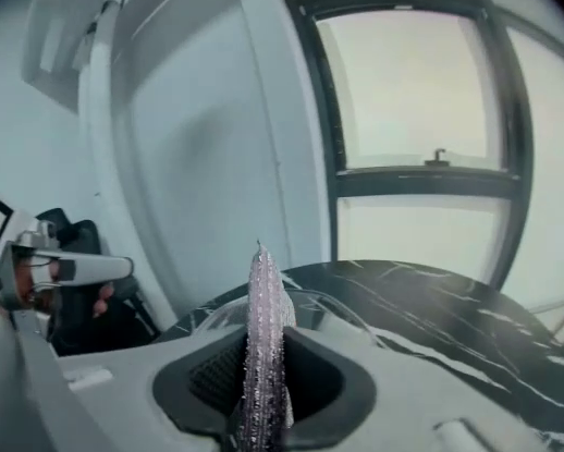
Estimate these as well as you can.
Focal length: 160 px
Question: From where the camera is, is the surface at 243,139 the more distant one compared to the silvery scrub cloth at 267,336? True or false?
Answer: true

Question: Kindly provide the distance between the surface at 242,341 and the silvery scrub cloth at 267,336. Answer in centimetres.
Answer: 1.5 centimetres

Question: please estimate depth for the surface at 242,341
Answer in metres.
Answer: 0.078 metres

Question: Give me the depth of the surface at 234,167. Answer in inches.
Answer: 18.2 inches

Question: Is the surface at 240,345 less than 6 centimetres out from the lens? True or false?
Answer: false

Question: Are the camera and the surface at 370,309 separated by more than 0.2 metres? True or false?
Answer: true

